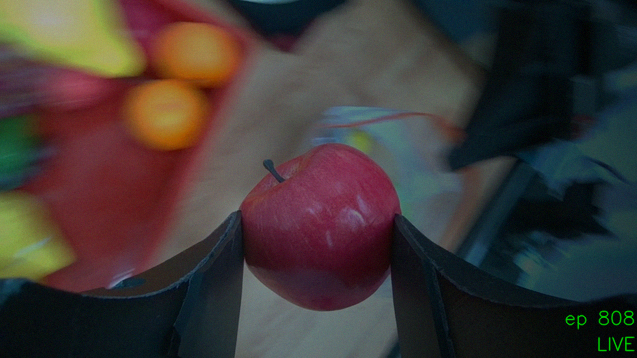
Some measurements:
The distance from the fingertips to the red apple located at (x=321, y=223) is 2.9 cm.
